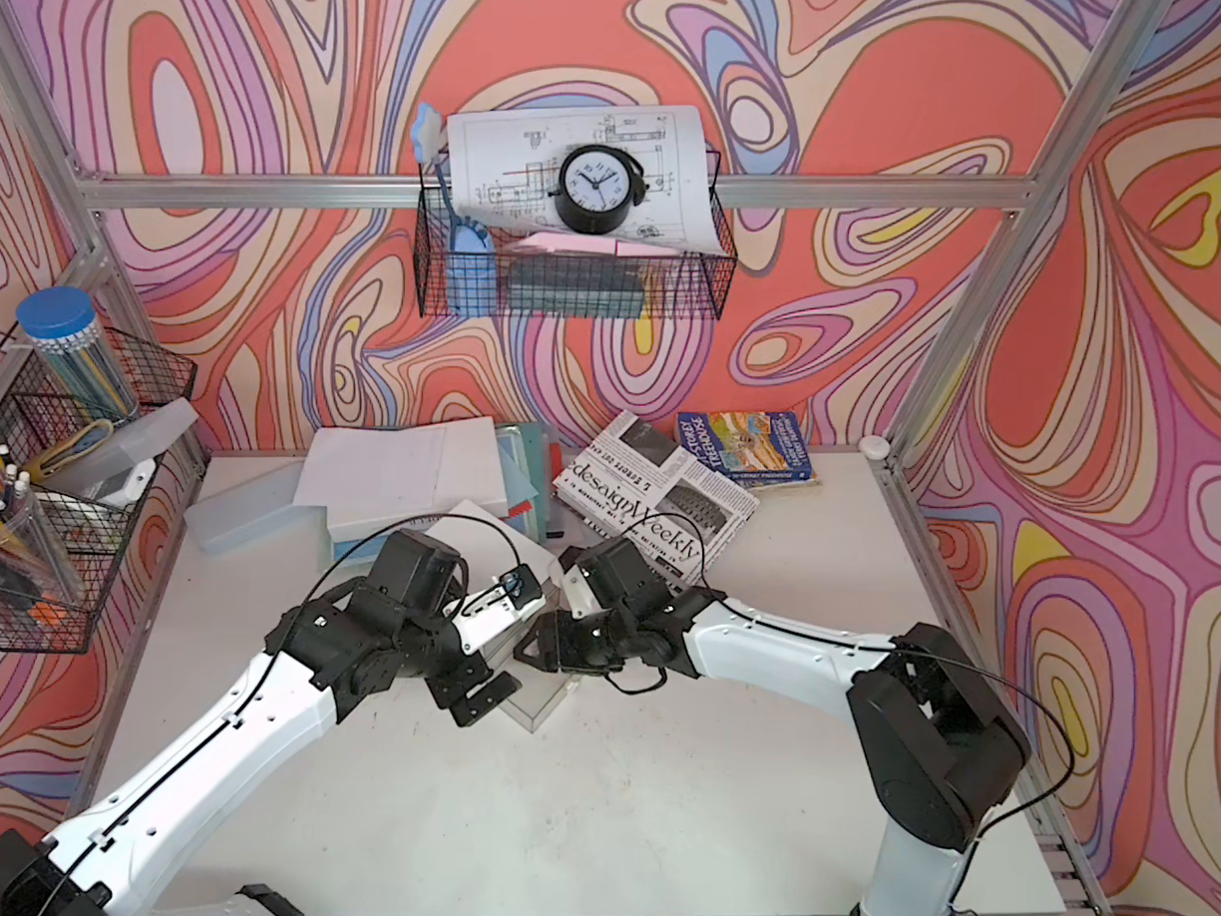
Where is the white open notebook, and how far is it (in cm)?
(371, 482), 110.9 cm
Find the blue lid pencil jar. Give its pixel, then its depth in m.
(60, 320), 0.703 m
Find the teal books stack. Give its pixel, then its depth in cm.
(534, 488), 111.6 cm
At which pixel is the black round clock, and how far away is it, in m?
(599, 186), 0.812 m
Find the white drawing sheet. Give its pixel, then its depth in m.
(503, 164), 0.853 m
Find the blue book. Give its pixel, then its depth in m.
(764, 447), 1.164 m
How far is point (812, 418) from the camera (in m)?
1.230
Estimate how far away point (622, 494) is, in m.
1.071
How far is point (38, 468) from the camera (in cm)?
73.2
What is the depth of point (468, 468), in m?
1.111
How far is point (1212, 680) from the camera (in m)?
0.701
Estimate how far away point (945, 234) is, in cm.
98.4
